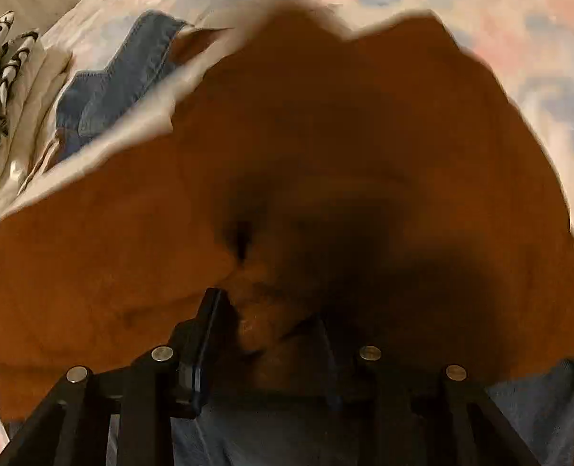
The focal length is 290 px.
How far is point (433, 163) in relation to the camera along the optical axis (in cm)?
13.2

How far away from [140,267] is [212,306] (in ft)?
0.234

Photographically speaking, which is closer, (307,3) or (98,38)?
(307,3)

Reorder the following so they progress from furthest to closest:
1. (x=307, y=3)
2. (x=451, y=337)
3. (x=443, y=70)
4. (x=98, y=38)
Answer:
(x=98, y=38) > (x=307, y=3) > (x=443, y=70) > (x=451, y=337)

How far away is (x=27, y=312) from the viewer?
153mm

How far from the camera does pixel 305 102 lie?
151 millimetres

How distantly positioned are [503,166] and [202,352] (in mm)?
167

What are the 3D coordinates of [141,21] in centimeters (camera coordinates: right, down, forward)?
(-15.3, -23.4, 22.9)

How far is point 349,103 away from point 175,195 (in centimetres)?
10.9

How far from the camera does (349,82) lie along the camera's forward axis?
0.502 feet

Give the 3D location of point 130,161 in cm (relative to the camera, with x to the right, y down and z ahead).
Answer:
(-10.3, -4.7, 17.0)

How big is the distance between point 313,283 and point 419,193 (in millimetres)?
65

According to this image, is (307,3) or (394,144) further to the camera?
(307,3)

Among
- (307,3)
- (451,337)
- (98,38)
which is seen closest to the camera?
(451,337)

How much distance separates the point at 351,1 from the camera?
0.205m

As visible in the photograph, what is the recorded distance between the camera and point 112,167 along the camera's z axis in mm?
172

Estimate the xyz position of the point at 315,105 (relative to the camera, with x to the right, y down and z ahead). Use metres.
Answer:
(0.017, -0.070, 0.150)

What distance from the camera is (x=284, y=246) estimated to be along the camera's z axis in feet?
0.412

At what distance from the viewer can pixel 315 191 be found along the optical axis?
0.132m

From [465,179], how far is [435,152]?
0.85 inches

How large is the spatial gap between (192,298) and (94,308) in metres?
0.072

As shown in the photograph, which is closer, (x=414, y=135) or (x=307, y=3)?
(x=414, y=135)

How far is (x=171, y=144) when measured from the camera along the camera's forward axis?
16.3 cm
